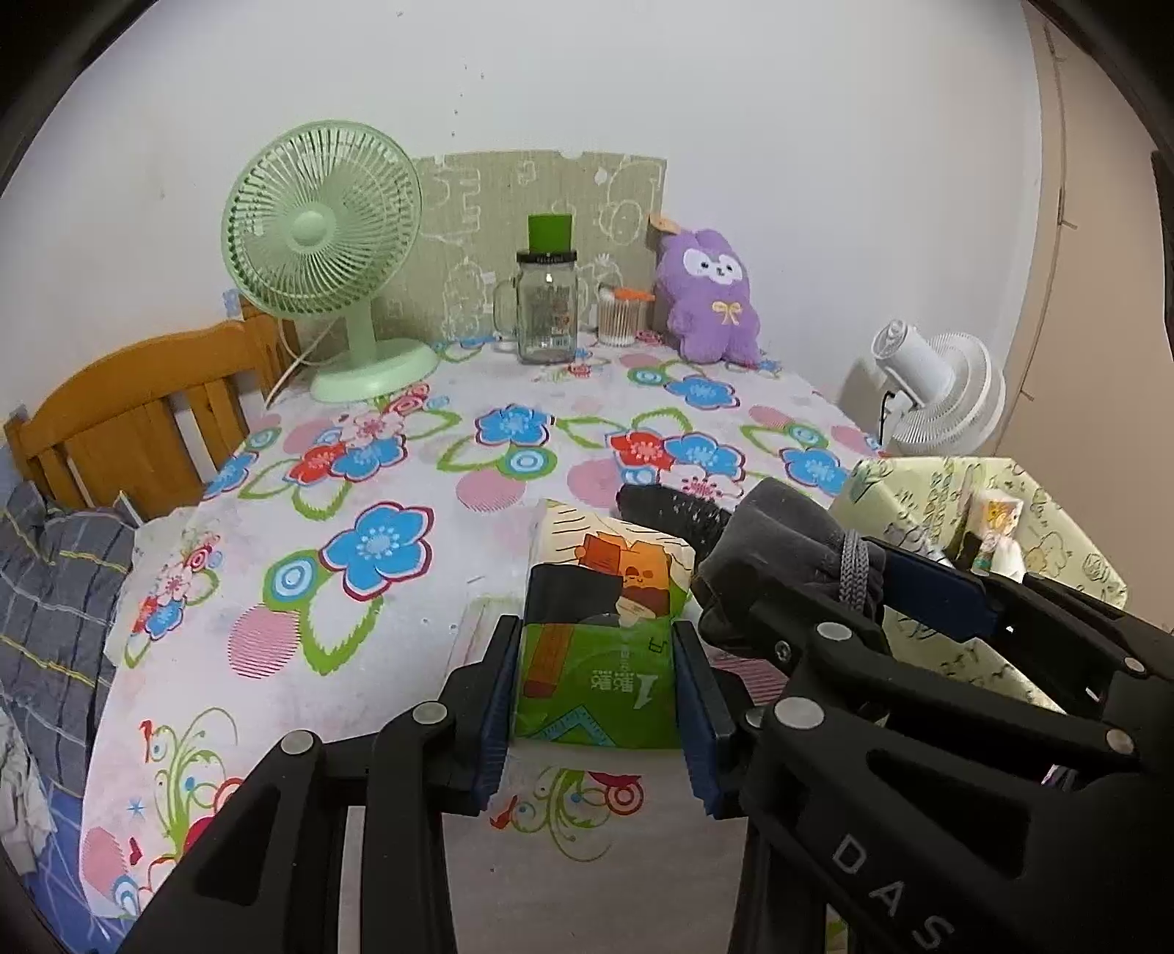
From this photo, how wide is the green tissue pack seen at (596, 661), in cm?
approx. 3.6 centimetres
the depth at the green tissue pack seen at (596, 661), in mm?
approx. 101 millimetres
